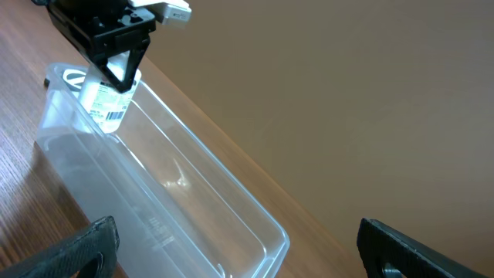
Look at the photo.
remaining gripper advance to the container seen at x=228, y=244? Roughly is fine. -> 0.20 meters
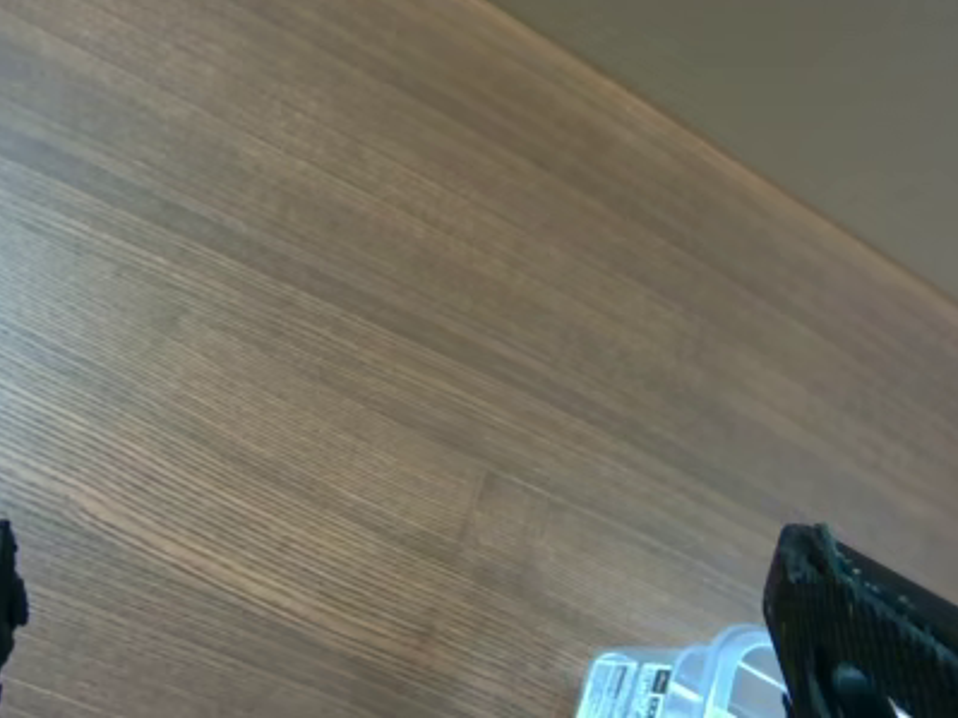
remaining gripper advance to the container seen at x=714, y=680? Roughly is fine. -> 0.12 meters
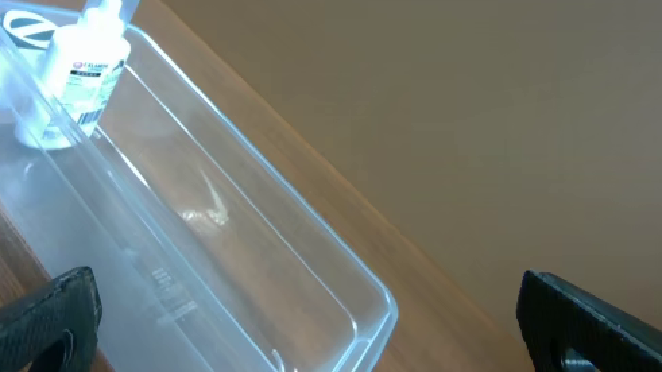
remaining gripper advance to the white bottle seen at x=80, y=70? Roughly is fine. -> 0.22 meters
